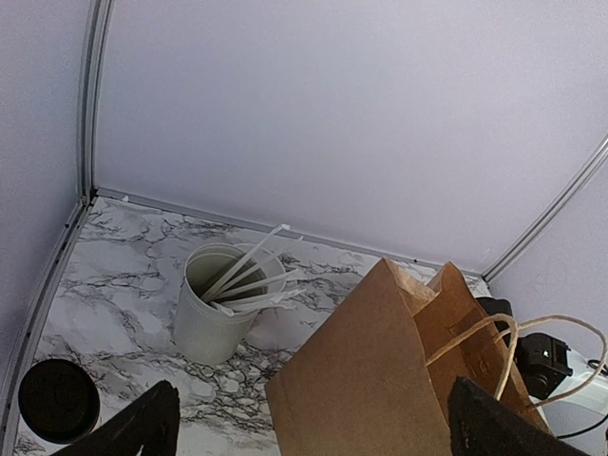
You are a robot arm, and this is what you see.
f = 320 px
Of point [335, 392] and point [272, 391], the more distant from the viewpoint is point [272, 391].
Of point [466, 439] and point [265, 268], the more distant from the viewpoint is point [265, 268].
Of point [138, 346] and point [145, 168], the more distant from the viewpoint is point [145, 168].
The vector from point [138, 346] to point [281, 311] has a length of 0.25 meters.
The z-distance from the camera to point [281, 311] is 0.56 meters.
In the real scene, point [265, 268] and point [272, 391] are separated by 0.18 meters, point to point.
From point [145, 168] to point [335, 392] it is 0.53 meters.
